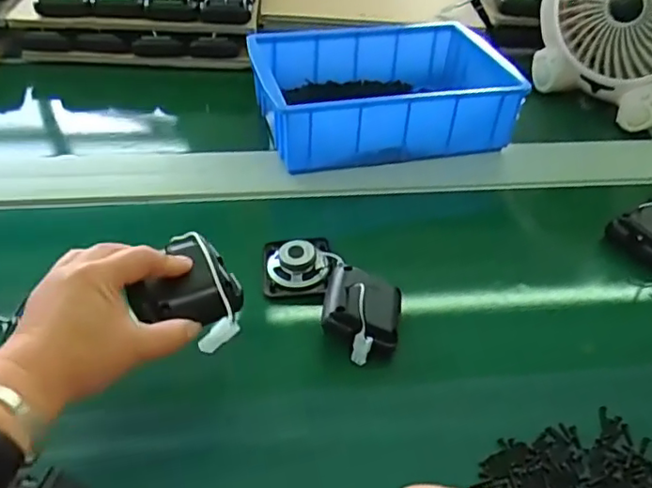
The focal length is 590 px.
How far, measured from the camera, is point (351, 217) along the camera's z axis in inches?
43.02

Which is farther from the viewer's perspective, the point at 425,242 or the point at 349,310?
the point at 425,242

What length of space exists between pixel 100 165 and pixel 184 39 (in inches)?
11.40

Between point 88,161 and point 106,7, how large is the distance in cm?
27.9

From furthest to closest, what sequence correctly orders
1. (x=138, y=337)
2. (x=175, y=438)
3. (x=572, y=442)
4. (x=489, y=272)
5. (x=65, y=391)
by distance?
(x=489, y=272) > (x=175, y=438) > (x=572, y=442) > (x=138, y=337) > (x=65, y=391)

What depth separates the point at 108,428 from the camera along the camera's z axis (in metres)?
0.497

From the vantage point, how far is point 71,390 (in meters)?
0.322

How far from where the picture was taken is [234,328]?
356mm

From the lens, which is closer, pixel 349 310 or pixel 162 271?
pixel 162 271

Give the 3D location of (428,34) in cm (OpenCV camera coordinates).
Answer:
(14.1, -28.7, 80.7)

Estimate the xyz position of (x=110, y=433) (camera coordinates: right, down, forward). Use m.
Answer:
(-0.181, 0.159, 0.495)

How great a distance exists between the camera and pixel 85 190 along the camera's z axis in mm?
1011

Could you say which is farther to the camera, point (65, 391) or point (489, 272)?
point (489, 272)

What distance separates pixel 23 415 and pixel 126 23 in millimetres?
671

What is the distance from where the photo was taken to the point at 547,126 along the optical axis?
87.7 cm

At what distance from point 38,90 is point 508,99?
0.687 metres

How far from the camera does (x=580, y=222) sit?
3.240ft

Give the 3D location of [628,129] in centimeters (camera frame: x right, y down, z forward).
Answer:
(39.5, -15.0, 77.1)

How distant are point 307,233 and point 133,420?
0.611 metres

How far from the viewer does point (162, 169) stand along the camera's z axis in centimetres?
102.7

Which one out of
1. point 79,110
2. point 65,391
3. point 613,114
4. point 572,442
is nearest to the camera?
point 65,391

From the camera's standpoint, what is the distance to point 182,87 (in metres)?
0.946

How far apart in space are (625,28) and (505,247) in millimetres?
425
